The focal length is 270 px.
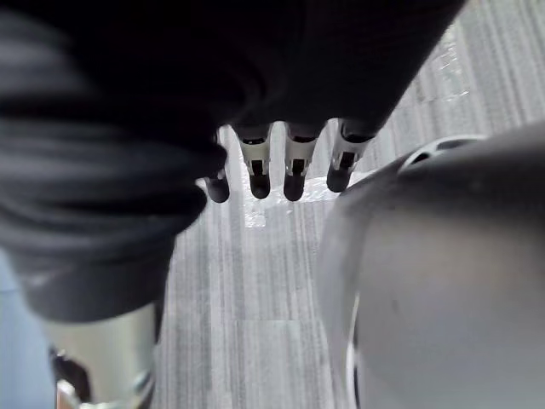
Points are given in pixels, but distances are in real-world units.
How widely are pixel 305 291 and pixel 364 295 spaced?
0.492 meters

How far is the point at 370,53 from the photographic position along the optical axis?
70 mm

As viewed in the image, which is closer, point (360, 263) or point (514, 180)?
point (514, 180)

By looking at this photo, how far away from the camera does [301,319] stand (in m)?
0.619

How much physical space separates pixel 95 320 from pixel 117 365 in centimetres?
2.4

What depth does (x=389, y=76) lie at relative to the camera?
8.0cm

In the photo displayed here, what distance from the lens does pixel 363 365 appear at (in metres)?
0.153

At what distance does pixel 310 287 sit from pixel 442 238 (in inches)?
21.27

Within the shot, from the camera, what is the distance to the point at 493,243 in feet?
0.284

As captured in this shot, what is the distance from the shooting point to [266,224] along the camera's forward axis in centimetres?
66.1

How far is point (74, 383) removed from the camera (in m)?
0.093

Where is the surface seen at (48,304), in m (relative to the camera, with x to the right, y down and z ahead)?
(-0.059, 0.024, 0.076)

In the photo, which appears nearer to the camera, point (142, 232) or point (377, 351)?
point (142, 232)

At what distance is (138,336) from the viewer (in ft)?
0.301

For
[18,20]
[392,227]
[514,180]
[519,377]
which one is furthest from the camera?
[392,227]

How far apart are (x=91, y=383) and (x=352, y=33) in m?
0.131

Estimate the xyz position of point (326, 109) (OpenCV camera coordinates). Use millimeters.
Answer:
(23, -37, 91)

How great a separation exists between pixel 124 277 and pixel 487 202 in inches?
4.84

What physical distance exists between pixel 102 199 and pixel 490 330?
12.1 cm

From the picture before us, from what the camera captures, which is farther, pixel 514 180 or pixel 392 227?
pixel 392 227

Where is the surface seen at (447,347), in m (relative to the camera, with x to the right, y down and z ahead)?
(0.070, 0.048, 0.100)

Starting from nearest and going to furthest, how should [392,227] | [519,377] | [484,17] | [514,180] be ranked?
[519,377]
[514,180]
[392,227]
[484,17]

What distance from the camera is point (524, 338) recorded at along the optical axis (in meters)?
0.073
